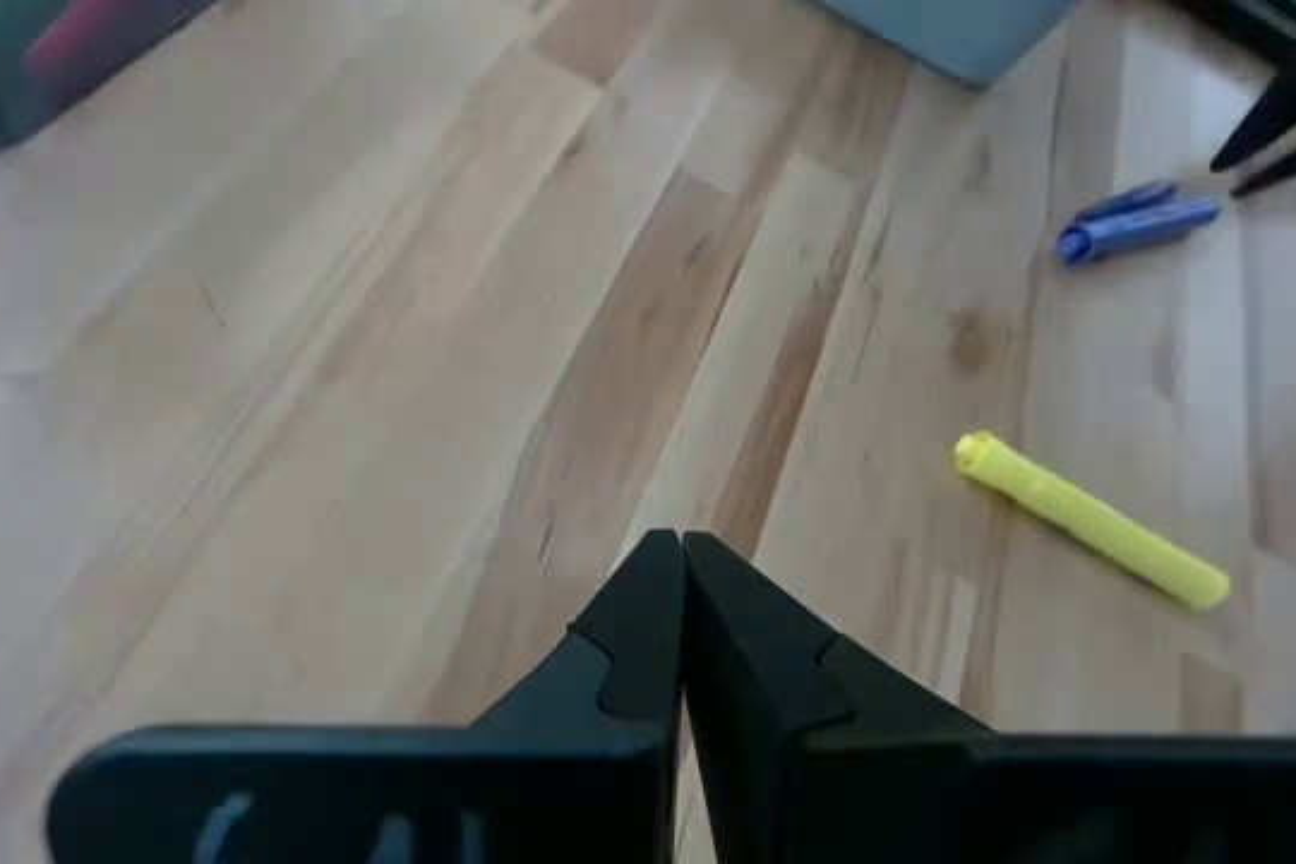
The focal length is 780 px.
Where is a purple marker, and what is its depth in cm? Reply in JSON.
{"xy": [1150, 226], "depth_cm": 40.4}
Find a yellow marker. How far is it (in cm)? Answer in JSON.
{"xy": [990, 464], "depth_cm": 30.4}
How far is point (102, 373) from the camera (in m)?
0.231
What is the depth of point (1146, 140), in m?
0.462
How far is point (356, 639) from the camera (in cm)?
22.3
